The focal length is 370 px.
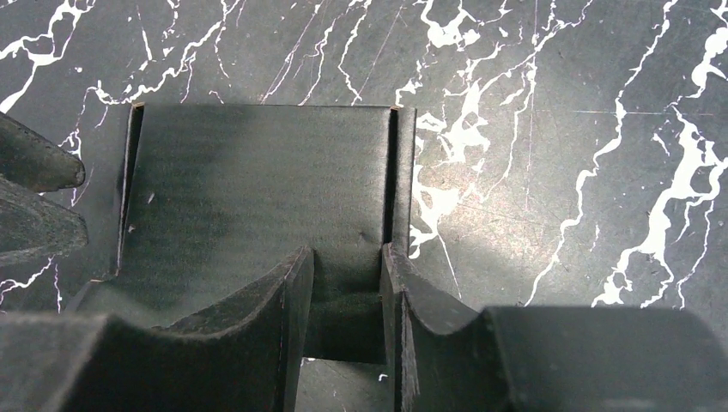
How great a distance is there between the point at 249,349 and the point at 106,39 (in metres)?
0.216

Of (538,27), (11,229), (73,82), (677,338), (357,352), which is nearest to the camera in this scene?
(677,338)

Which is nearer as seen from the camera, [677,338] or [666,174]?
[677,338]

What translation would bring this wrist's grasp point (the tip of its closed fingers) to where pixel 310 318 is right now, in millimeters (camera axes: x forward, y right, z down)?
(2, -14, 27)

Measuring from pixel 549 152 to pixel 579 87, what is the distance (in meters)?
0.034

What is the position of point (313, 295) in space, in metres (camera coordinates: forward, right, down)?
(0.152, -0.021, 0.035)

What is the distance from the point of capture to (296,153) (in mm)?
159

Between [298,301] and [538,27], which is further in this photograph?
[538,27]

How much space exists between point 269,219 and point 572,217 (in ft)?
0.449

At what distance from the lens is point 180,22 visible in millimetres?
198

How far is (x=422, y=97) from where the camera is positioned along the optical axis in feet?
0.596

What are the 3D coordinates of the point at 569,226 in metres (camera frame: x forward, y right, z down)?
(0.172, 0.095, 0.008)

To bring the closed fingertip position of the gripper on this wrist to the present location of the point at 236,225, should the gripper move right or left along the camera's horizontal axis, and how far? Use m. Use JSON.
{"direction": "left", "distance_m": 0.046}

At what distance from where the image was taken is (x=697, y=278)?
16.4 cm

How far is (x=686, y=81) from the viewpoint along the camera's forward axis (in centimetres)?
16.9

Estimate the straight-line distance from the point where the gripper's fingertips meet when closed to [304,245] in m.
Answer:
0.017

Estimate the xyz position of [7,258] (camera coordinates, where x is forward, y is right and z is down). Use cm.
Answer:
(11.9, -11.5, 1.6)

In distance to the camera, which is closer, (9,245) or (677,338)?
(677,338)

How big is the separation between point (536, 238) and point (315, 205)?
103 mm

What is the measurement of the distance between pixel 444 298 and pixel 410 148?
0.101 meters

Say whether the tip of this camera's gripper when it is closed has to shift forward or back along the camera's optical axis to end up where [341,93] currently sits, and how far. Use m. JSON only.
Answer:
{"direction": "forward", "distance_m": 0.037}

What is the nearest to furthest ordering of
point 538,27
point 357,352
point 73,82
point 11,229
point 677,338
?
point 677,338, point 11,229, point 357,352, point 538,27, point 73,82

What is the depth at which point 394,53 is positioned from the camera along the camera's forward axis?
0.184m

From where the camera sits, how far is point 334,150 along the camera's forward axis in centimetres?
15.8

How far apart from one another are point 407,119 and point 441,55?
3.7 cm

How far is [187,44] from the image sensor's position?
0.645ft

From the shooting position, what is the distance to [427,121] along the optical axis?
0.594ft
